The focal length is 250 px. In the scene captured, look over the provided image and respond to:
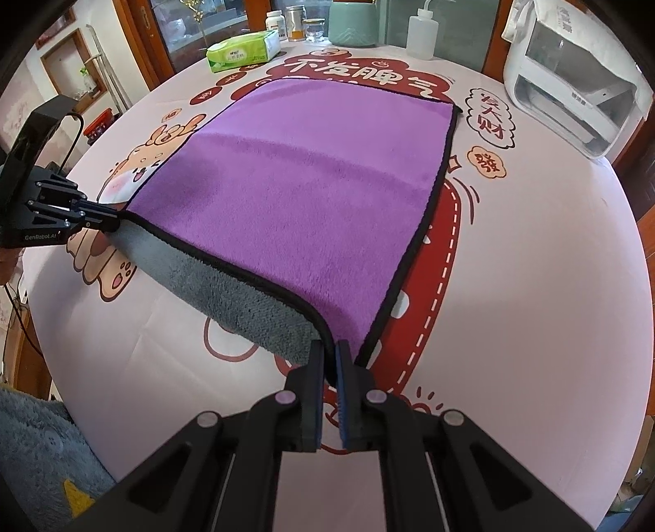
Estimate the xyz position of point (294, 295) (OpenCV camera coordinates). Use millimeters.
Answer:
(-19, 17, 147)

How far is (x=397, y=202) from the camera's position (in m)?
0.194

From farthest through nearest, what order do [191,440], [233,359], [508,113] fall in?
[508,113]
[233,359]
[191,440]

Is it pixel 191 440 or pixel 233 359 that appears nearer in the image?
pixel 191 440

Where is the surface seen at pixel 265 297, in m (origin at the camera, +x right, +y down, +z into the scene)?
(-0.038, 0.019, 0.150)

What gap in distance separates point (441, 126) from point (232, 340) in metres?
0.306

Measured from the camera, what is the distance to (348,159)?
217 millimetres

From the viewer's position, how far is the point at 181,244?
180mm

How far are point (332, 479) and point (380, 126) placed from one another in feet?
1.035

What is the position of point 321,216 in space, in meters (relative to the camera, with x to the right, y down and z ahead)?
(-0.005, -0.038, 0.190)

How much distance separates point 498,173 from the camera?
217mm

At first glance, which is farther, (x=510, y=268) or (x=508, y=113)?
(x=508, y=113)

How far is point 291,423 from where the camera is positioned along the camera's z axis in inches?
2.66

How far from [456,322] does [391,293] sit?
5.1cm

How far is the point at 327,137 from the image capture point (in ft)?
0.763

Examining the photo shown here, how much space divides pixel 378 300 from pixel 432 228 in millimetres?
78

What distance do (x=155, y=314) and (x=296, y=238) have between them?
131mm

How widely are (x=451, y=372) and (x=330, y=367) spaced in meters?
0.087

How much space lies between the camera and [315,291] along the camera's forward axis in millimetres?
165

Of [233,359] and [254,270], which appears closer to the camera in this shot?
[233,359]

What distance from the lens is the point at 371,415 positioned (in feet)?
0.227

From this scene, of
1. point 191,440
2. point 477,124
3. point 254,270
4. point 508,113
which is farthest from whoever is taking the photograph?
point 508,113

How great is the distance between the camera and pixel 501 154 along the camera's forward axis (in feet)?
0.764
